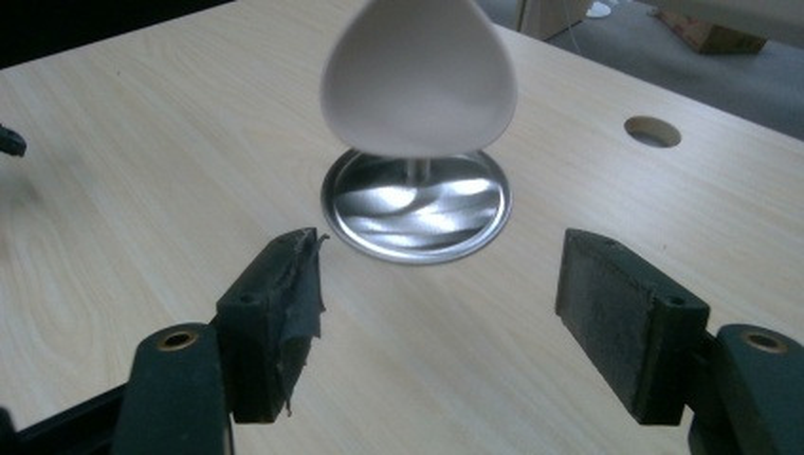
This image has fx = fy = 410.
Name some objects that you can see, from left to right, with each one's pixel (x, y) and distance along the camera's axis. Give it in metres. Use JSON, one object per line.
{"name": "white lamp", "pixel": [416, 90], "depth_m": 0.193}
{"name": "brown cardboard box", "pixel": [702, 36], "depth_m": 1.852}

